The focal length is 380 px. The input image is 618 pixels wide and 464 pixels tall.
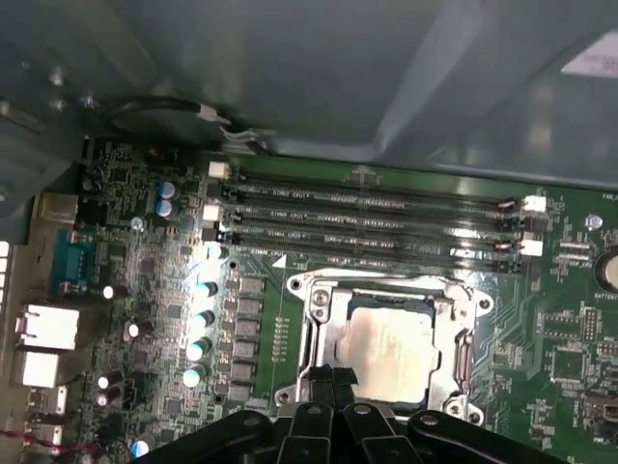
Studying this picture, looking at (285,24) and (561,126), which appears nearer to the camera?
(285,24)

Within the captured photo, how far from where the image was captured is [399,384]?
0.599 ft

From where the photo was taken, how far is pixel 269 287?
0.633 feet

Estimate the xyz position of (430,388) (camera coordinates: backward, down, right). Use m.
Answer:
(-0.183, 0.073, 0.059)

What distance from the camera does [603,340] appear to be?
0.192 m

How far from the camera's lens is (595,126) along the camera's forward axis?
0.122 meters

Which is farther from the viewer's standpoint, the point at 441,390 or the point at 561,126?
the point at 441,390

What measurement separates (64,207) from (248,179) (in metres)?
0.084

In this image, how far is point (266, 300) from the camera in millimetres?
193

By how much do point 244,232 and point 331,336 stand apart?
0.067 m

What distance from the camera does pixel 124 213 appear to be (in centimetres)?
19.5

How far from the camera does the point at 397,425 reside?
0.338 feet

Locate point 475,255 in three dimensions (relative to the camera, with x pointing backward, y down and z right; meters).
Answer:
(-0.191, 0.009, 0.084)

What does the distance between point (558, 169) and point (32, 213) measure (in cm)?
23.8

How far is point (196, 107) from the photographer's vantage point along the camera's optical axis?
0.483 feet

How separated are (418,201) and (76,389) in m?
0.191

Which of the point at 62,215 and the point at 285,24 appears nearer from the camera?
the point at 285,24

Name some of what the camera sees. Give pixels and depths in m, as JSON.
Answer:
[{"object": "green motherboard", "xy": [146, 271], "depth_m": 0.193}]
